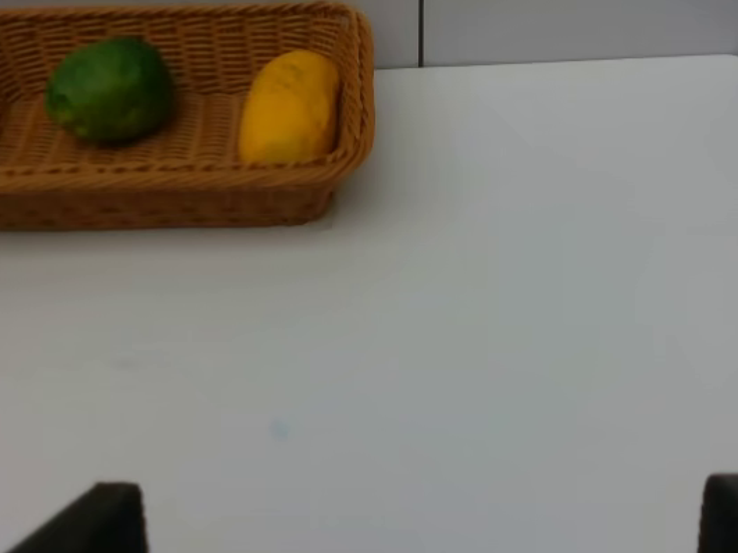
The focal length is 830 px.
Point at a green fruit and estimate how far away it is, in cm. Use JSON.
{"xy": [110, 91], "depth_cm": 54.5}
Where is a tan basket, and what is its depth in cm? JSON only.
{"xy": [24, 174], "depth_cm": 48.3}
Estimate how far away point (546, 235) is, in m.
0.526
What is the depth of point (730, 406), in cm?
43.4
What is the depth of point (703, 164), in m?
0.571
